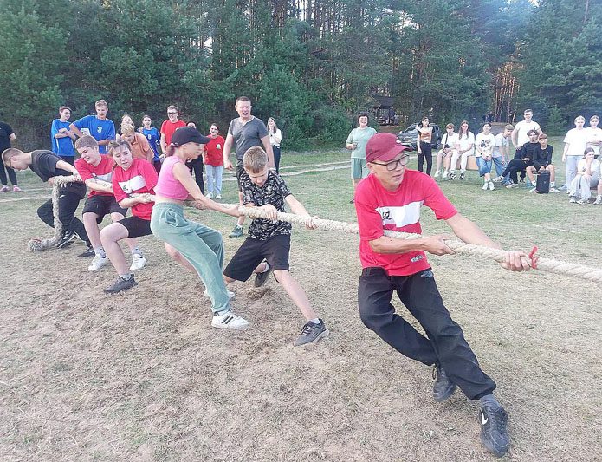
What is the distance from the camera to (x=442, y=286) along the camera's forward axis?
4562mm

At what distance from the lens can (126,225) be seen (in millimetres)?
4578

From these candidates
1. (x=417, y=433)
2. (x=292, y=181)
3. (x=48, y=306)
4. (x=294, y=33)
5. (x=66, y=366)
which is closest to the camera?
(x=417, y=433)

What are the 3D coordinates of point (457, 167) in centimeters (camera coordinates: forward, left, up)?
(1329, -477, 192)

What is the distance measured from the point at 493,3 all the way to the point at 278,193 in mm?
40842

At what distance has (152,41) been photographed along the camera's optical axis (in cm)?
1800

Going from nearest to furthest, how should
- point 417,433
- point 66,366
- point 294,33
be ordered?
1. point 417,433
2. point 66,366
3. point 294,33

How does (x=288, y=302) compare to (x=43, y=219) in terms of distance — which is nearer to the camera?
(x=288, y=302)

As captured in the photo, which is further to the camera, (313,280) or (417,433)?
(313,280)

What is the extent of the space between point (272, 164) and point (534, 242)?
392 centimetres

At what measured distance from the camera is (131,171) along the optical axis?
464 centimetres

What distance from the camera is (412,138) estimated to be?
24047mm

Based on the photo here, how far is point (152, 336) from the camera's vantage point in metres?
3.61

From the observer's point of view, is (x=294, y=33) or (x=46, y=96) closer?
(x=46, y=96)

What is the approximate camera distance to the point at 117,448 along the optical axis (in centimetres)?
237

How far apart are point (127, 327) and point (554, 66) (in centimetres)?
3585

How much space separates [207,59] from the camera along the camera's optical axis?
2075cm

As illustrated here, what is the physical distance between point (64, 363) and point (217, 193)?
21.0ft

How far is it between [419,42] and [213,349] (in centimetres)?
3346

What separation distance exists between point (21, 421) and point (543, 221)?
7.85 m

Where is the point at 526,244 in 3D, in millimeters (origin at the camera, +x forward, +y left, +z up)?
(6168, -3178, -196)

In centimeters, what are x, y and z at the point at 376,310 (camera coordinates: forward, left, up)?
(269, -46, -49)

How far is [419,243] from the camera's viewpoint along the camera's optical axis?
2482mm
